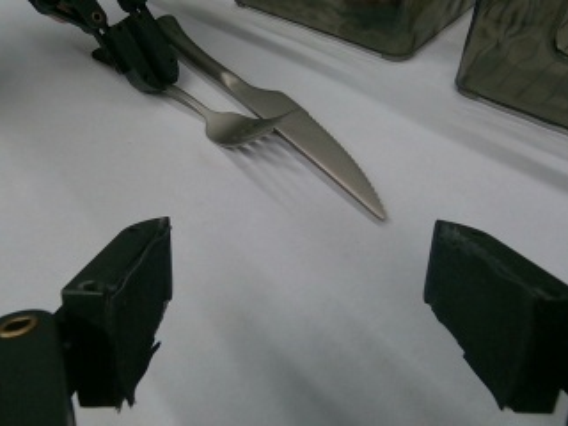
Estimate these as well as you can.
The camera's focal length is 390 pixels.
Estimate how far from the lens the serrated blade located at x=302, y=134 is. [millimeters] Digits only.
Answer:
185
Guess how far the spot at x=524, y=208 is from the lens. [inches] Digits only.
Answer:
5.9
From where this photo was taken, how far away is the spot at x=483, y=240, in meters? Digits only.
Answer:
0.085
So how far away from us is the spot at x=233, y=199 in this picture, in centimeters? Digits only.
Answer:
16.9
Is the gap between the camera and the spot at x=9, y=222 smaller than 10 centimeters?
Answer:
nope
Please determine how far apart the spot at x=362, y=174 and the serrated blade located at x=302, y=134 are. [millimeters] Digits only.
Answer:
37
